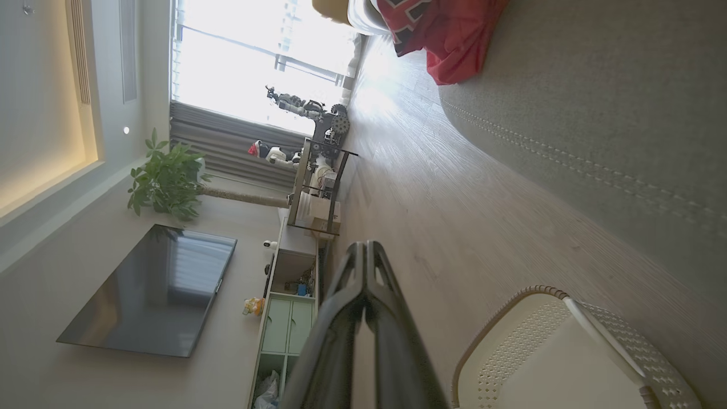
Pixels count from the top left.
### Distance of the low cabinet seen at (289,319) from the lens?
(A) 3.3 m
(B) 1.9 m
B

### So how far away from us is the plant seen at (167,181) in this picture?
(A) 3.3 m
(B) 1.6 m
A

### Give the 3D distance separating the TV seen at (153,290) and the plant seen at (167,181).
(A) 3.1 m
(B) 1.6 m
B

